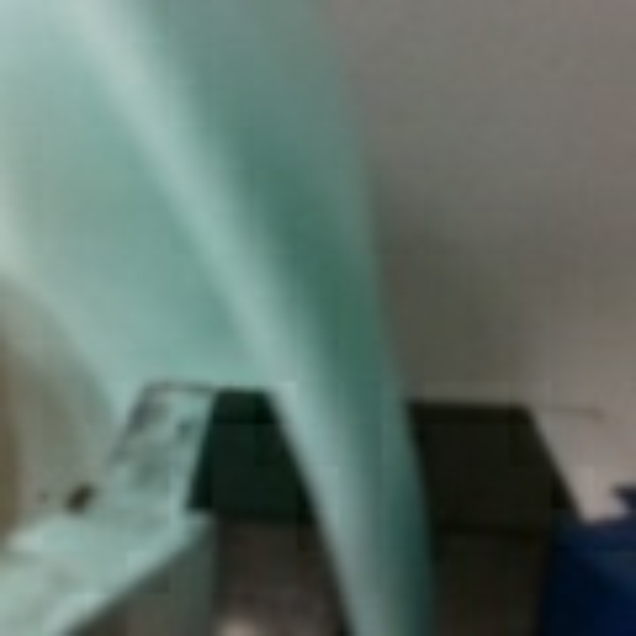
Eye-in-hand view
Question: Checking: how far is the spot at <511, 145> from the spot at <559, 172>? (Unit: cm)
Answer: 0.9 cm

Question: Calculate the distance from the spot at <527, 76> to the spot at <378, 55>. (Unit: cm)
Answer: 2.4 cm

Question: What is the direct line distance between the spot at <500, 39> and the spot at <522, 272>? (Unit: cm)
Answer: 3.6 cm

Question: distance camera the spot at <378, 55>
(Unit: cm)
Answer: 12.9 cm

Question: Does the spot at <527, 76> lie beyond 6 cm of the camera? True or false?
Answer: True

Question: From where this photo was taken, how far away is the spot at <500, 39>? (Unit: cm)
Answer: 12.5 cm

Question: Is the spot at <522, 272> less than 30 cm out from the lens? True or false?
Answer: True

